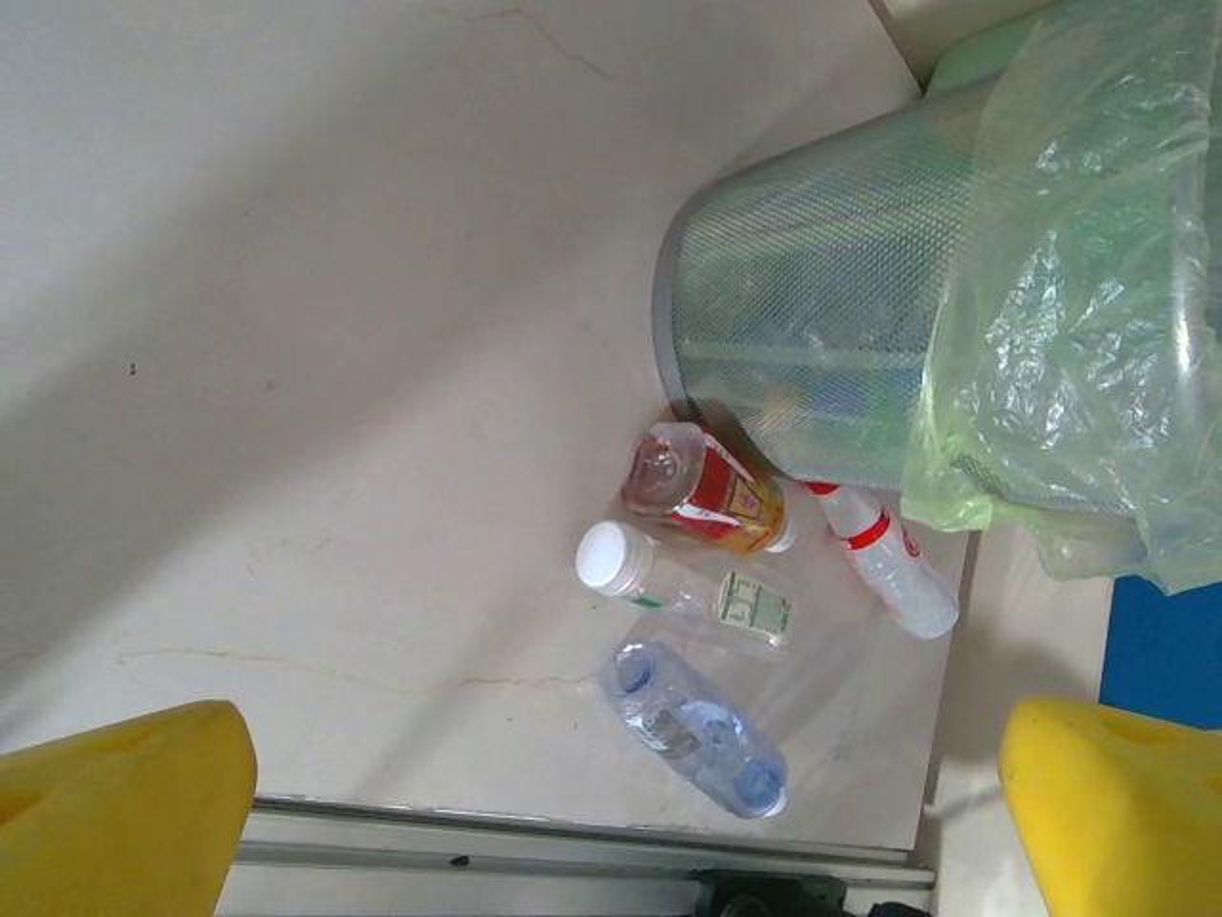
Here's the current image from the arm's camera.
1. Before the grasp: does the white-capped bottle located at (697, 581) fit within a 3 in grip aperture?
Yes
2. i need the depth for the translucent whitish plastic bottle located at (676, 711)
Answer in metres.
0.434 m
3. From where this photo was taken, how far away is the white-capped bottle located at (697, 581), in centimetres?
43.7 cm
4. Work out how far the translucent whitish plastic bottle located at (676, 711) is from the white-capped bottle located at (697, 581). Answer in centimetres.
7.6 cm
